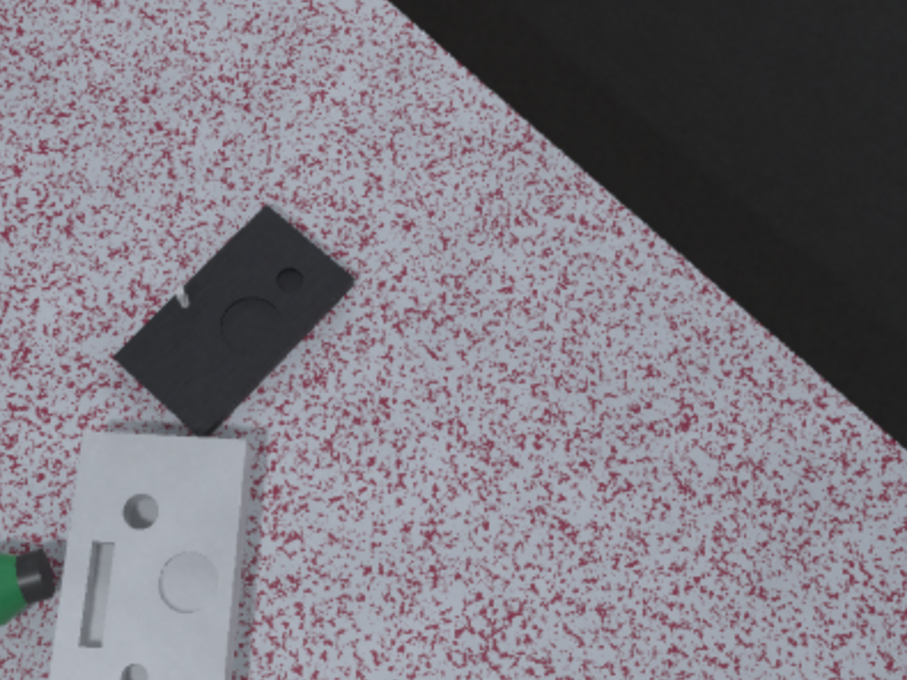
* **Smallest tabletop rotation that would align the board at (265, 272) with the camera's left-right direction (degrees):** 50
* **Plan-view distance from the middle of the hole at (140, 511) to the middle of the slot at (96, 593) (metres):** 0.052
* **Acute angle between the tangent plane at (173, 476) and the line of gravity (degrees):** 90
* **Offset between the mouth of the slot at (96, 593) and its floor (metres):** 0.013
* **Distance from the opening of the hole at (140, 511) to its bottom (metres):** 0.019
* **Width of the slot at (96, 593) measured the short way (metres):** 0.013
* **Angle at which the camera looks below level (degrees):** 72
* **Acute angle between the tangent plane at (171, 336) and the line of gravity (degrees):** 90
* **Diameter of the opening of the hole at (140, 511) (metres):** 0.021
